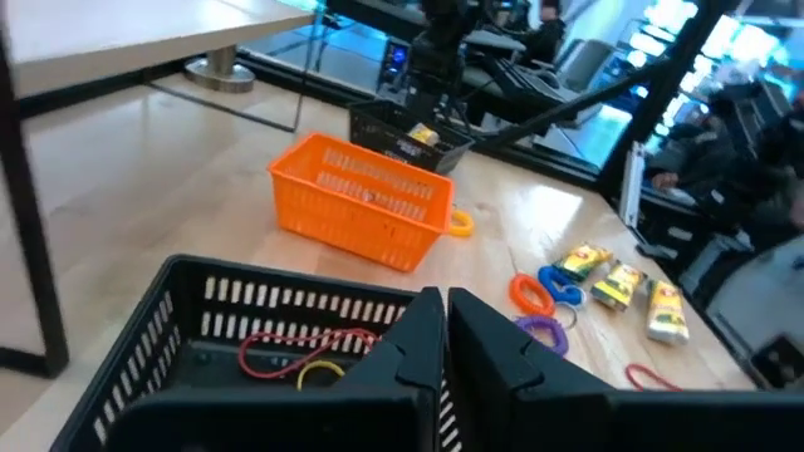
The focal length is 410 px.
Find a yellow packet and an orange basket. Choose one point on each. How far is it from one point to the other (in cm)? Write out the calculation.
Yellow packet: at (668, 330), depth ≈ 38.5 cm
Orange basket: at (395, 221), depth ≈ 33.0 cm
Gap across the image ≈ 28.0 cm
Depth gap = 38.5 - 33.0 = 5.5 cm
Straight-line distance = √(gap across the image² + depth gap²) = √(28.0² + 5.5²) = 28.5 cm
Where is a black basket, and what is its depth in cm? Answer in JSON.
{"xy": [378, 129], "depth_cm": 53.2}
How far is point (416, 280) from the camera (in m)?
0.361
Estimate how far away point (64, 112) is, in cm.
41.1
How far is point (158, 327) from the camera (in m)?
0.198
